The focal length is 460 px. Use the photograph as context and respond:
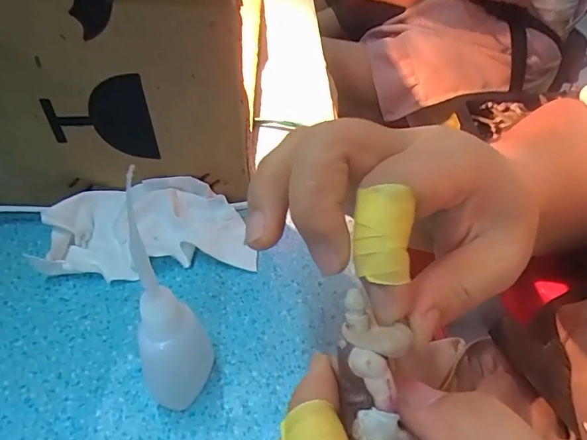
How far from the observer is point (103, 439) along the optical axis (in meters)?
0.204

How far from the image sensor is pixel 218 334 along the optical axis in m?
0.243

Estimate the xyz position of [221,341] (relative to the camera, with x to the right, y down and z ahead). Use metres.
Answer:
(-0.038, 0.064, 0.240)

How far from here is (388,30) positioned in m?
0.896

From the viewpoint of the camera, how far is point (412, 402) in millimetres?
132

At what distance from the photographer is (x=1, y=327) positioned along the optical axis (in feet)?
0.817

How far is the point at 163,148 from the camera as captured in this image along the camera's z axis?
0.278 metres

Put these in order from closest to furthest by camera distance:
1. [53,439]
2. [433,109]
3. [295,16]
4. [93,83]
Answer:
[53,439] → [93,83] → [295,16] → [433,109]

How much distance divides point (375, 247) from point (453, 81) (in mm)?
671

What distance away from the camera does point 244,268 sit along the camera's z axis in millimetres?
270

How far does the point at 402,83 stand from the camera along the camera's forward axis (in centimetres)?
76.6

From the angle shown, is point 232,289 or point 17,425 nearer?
point 17,425

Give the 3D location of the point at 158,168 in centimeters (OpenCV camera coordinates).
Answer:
(-8.5, -3.2, 28.7)

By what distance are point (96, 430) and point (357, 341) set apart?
0.470ft

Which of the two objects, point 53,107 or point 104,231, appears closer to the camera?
point 53,107

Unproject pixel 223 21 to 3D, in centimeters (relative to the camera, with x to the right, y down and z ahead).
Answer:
(-3.4, -9.6, 22.2)

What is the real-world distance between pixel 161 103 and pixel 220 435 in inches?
6.86

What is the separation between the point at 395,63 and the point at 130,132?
2.012ft

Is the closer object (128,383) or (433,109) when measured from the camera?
(128,383)

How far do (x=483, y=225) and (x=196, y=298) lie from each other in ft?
0.526

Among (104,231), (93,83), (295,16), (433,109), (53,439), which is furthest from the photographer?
(433,109)

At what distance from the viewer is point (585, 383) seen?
0.238 m

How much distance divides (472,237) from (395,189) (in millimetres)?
51
